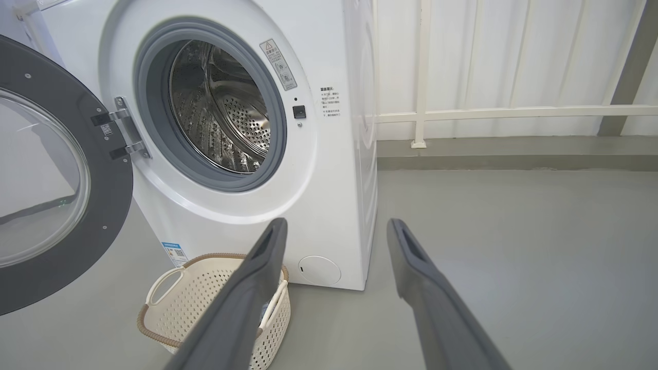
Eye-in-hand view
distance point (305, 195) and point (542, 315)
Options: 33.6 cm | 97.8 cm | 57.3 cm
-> 57.3 cm
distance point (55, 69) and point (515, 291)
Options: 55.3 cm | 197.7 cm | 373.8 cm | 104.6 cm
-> 104.6 cm
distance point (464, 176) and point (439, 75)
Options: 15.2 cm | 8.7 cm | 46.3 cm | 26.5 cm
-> 46.3 cm
